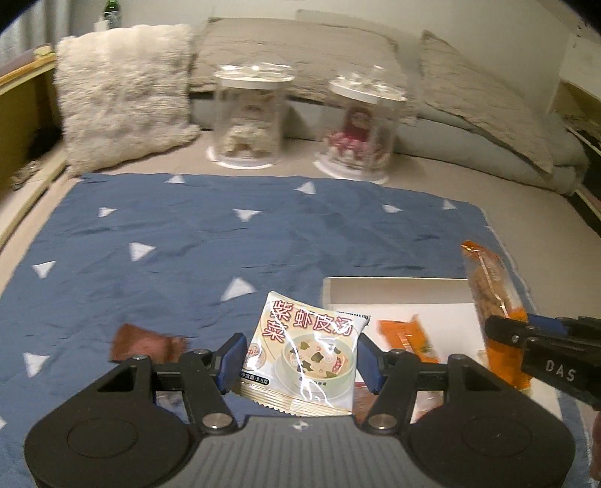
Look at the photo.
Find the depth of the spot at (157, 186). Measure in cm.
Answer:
Approx. 48.3 cm.
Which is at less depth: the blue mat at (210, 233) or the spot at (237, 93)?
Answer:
The blue mat at (210, 233).
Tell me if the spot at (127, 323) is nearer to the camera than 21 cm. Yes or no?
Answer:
No.
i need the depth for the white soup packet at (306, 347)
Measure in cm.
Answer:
Approx. 14.0 cm.
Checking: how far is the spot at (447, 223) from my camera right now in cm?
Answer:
Approx. 53.4 cm.
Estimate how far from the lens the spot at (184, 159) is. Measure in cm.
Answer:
Approx. 60.3 cm.
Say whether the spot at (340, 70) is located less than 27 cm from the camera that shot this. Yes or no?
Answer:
No.
